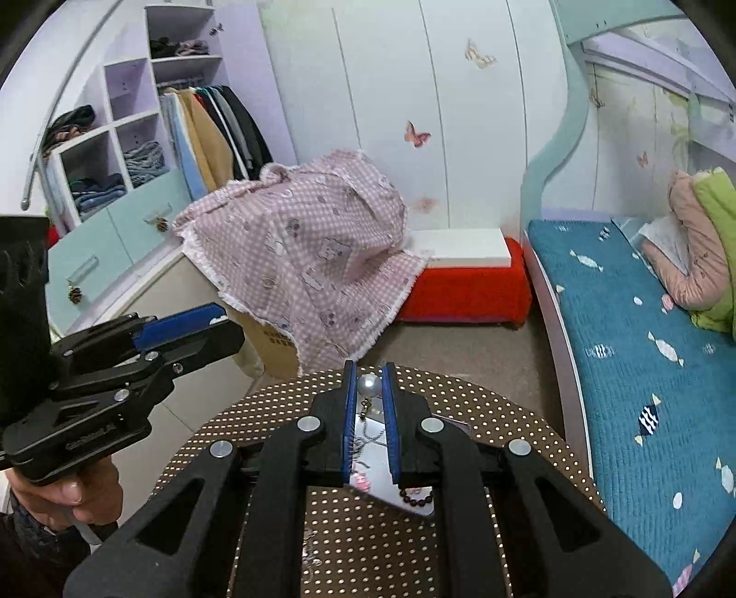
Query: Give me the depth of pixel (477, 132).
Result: Around 106 cm.
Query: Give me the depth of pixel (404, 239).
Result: Around 121 cm.
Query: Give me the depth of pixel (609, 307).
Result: Around 69 cm.
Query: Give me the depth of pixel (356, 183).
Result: Around 104 cm.
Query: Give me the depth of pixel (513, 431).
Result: Around 26 cm.
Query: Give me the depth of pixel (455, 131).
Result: Around 108 cm.
